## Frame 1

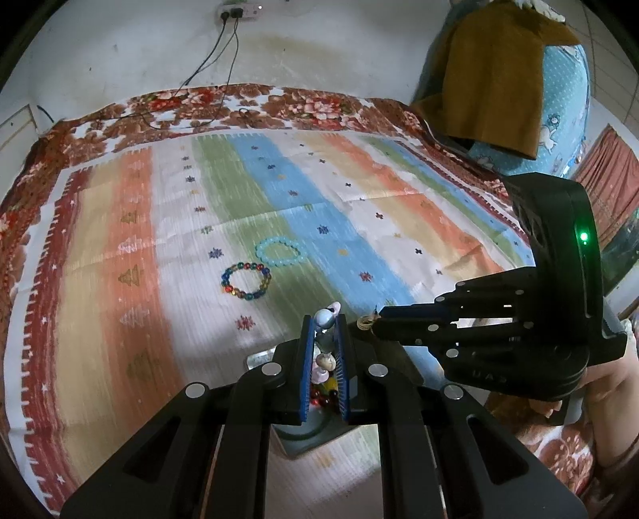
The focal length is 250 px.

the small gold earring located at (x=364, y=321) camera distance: 19.2 cm
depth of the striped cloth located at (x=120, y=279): 25.0 cm
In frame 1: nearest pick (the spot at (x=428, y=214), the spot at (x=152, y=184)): The spot at (x=152, y=184)
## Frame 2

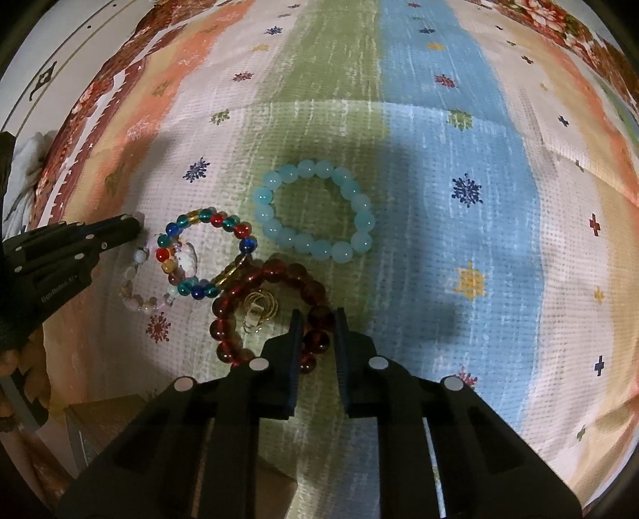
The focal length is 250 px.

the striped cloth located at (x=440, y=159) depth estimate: 13.5 cm
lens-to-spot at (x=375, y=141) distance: 14.5 cm
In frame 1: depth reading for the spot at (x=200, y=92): 73.2 cm
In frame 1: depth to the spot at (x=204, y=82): 74.0 cm
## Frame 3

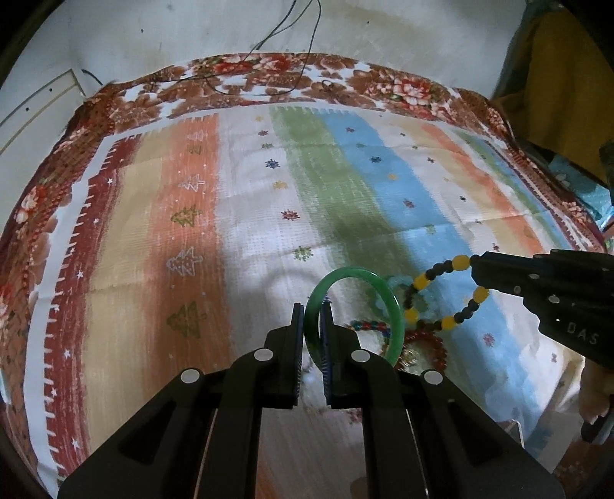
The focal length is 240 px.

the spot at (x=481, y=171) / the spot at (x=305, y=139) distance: 48.0 cm
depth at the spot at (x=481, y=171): 48.7 cm
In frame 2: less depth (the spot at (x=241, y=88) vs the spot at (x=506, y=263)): The spot at (x=506, y=263)
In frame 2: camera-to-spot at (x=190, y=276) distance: 14.2 cm
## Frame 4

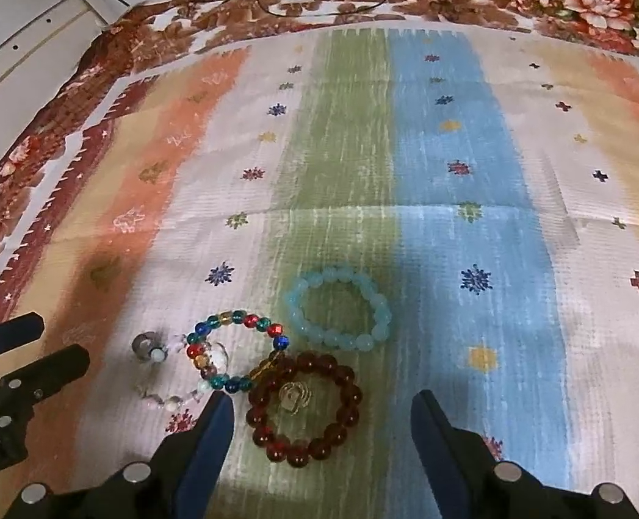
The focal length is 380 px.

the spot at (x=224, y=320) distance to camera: 25.9 cm
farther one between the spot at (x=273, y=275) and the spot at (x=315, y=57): The spot at (x=315, y=57)
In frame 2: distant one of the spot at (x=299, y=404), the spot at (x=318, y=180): The spot at (x=318, y=180)
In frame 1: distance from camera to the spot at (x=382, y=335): 16.9 cm
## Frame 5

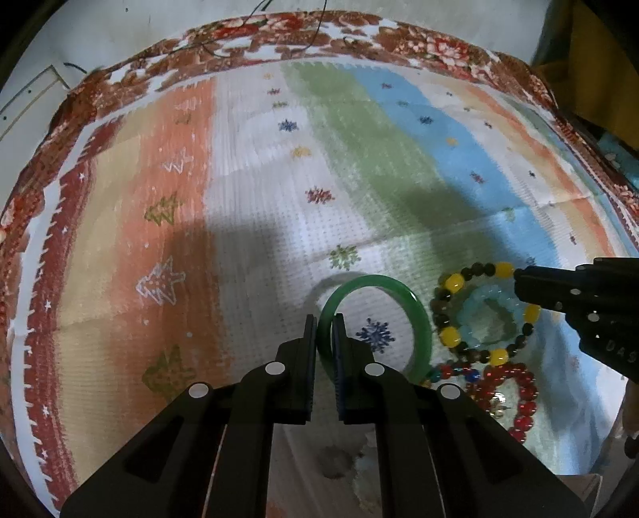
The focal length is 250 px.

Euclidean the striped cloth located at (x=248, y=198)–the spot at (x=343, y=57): 46.0 cm
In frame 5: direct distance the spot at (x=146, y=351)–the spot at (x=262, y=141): 21.5 cm
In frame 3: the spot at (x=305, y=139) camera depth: 40.6 cm
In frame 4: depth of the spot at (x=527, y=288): 23.1 cm
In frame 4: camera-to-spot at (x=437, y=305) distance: 23.8 cm
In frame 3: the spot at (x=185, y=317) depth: 19.7 cm
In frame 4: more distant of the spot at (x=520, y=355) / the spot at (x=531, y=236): The spot at (x=531, y=236)
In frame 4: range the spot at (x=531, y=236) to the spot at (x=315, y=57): 39.4 cm
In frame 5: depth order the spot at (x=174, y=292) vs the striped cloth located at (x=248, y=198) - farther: The striped cloth located at (x=248, y=198)
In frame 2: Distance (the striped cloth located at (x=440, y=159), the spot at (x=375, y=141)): 4.4 cm
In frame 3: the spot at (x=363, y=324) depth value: 21.9 cm
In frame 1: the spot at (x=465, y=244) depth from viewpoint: 50.8 cm
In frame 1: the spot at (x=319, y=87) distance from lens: 100.3 cm
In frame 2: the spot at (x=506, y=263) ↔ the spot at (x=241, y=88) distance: 25.1 cm
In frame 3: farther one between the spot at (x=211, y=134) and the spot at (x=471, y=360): The spot at (x=211, y=134)
